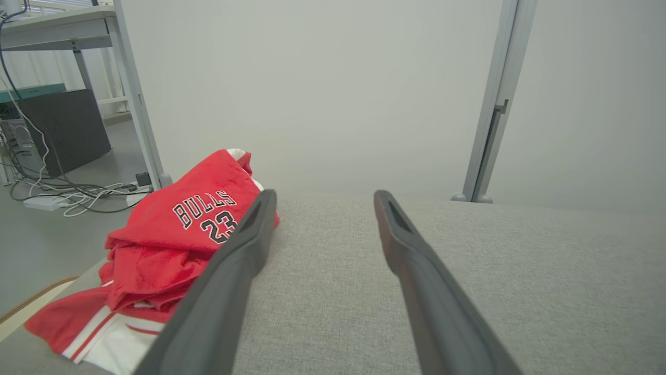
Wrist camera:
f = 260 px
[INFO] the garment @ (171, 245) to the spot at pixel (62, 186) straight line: 171.4 centimetres
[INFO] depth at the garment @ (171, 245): 22.9 centimetres
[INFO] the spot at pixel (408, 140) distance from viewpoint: 68.6 centimetres
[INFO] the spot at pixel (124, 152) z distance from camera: 180.4 centimetres
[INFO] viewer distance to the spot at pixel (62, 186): 131.5 centimetres
